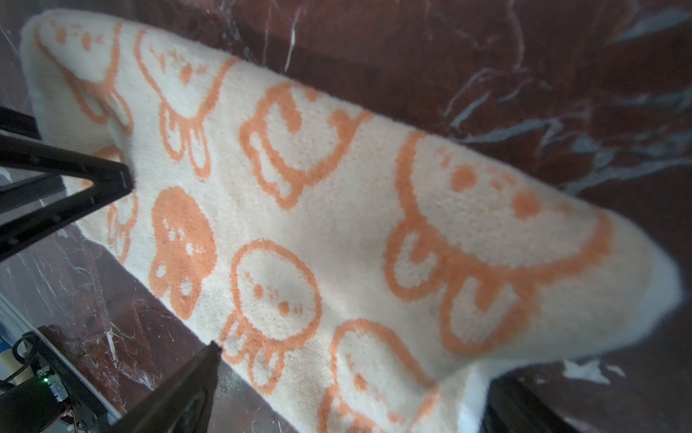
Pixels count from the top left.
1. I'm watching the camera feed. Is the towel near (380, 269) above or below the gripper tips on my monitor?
above
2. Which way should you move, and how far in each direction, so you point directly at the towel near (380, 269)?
right: 1.6 cm and up: 3.4 cm
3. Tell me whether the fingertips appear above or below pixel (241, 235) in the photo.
below
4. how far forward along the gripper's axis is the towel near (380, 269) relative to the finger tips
around 0.6 cm
